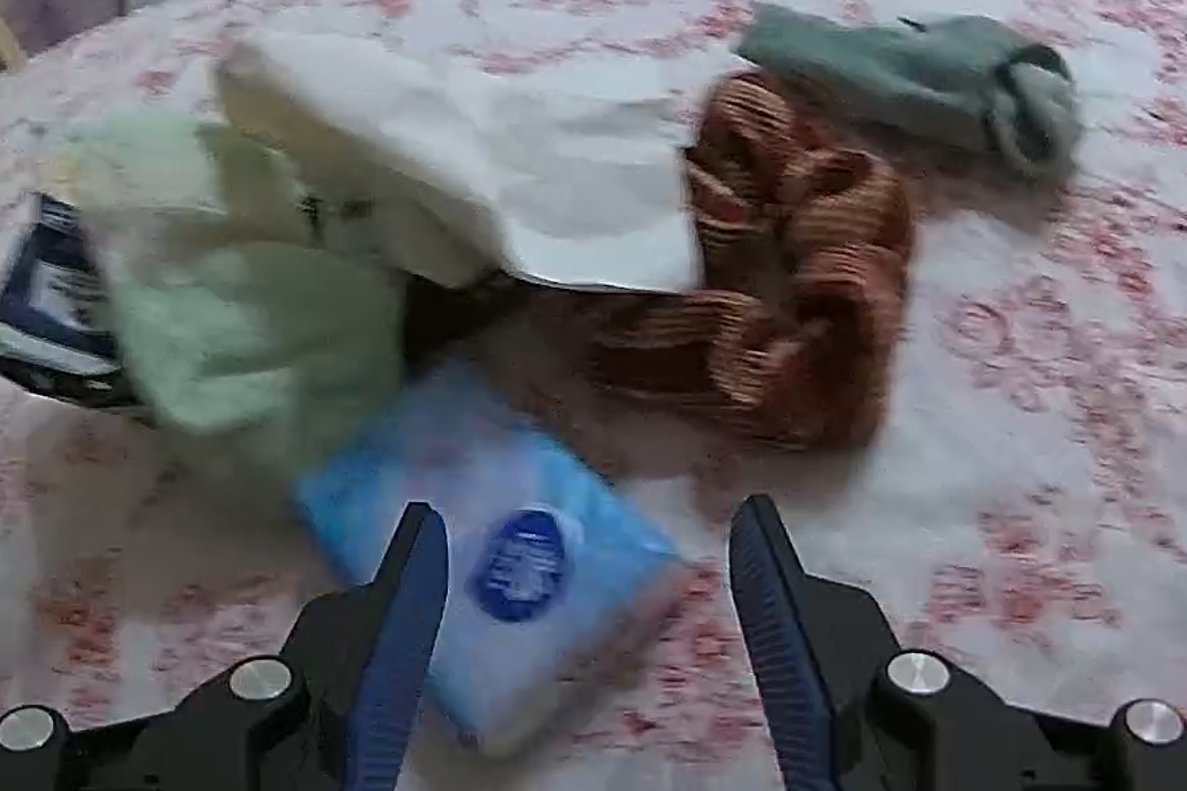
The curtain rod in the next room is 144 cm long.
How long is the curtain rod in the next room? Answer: 144 cm
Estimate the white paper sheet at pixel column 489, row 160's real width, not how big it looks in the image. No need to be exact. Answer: around 4 cm
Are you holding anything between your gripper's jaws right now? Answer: No, my jaws are open and don't seem to be gripping anything.
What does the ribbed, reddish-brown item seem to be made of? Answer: Soft, ribbed fabric
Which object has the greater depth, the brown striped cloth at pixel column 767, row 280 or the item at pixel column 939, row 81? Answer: the item at pixel column 939, row 81
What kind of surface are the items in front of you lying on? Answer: They are lying on a white fabric with a red or pink floral pattern.
